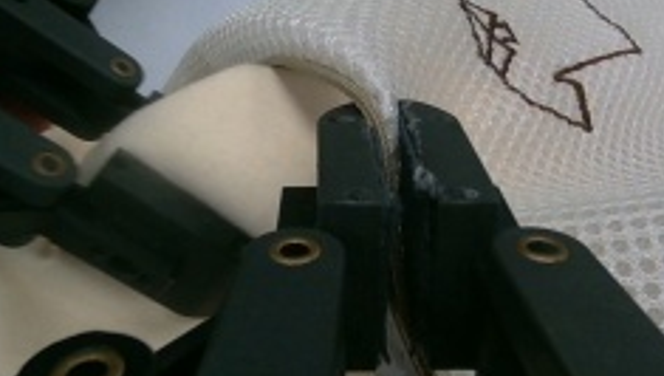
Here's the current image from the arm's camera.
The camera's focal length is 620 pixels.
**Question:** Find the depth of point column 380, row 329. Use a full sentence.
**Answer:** The picture puts point column 380, row 329 at a depth of 7.9 cm.

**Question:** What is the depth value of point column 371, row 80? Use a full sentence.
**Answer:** Point column 371, row 80 is at a depth of 11.5 cm.

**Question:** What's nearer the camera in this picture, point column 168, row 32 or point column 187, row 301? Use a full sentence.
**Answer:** When point column 168, row 32 and point column 187, row 301 are compared by distance to the camera, the closer is point column 187, row 301.

